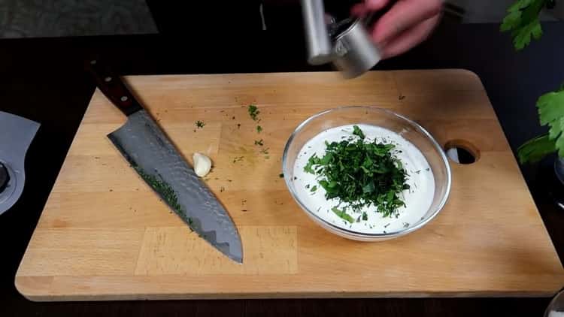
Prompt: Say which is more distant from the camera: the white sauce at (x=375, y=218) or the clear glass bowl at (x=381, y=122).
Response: The clear glass bowl.

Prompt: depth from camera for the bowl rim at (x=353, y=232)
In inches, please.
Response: Roughly 27.0 in.

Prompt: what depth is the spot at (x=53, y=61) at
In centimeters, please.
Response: Roughly 97.5 cm.

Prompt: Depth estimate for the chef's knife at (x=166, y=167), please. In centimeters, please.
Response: Roughly 78.3 cm.

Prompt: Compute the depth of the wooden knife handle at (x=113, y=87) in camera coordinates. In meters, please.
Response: Roughly 0.846 m.

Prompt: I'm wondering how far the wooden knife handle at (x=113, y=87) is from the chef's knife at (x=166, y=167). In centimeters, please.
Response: Roughly 14.4 cm.

